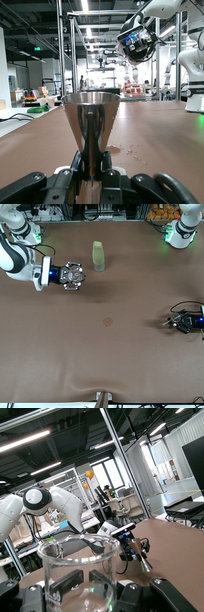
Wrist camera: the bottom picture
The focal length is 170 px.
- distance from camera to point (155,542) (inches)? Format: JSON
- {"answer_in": 37.2}
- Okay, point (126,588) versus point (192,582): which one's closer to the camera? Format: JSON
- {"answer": "point (126,588)"}
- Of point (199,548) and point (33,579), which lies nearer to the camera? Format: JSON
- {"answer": "point (199,548)"}
